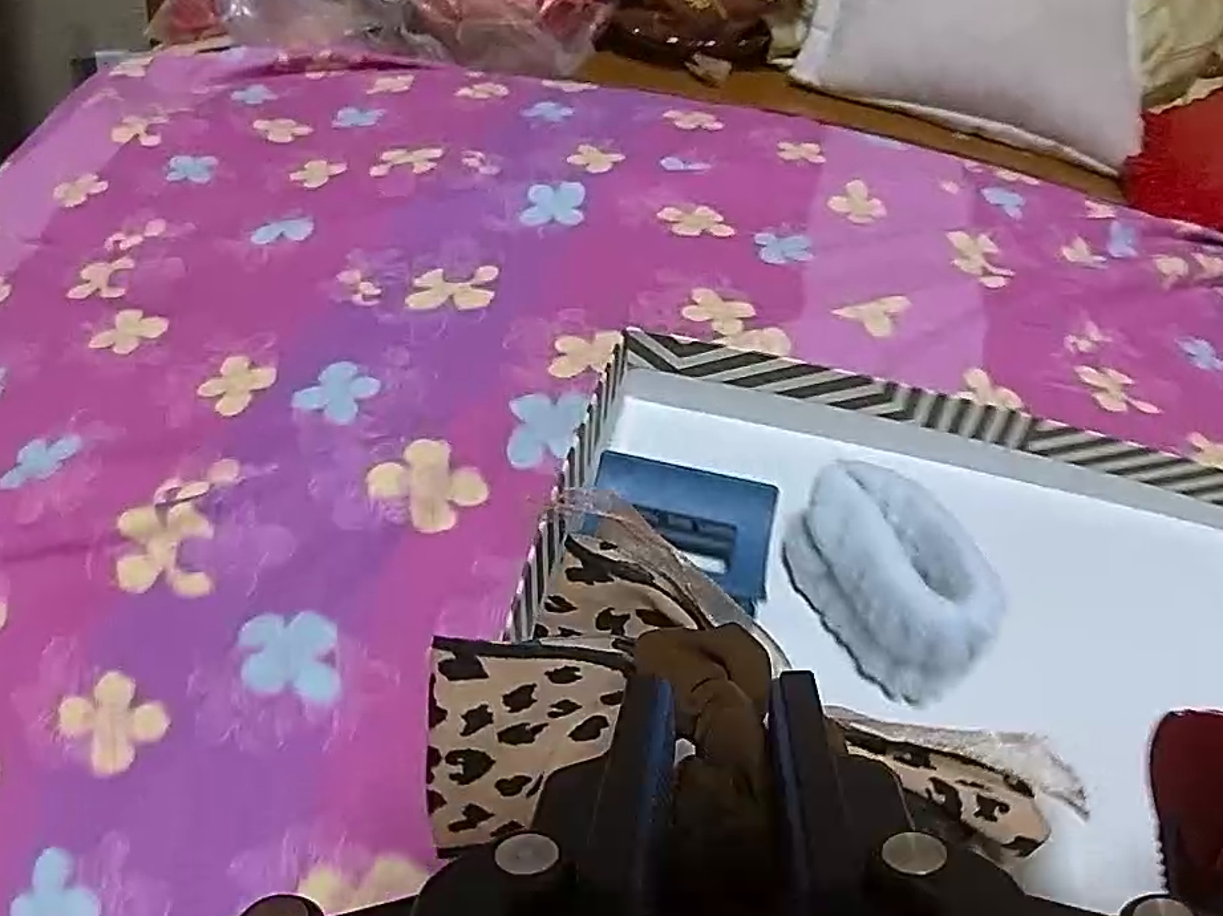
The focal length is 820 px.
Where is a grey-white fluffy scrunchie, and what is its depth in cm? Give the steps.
Location: (882, 562)
Edge pixels: (817, 477), (966, 669)
Size in the image = √((966 - 817)² + (669 - 477)²) = 243 px
True size ≈ 8.2 cm
Depth = focal length × true size / size in the image = 820 × 8.2 / 243 = 27.7 cm
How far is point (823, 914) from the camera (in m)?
0.07
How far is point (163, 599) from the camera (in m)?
0.24
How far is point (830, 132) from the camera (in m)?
0.61
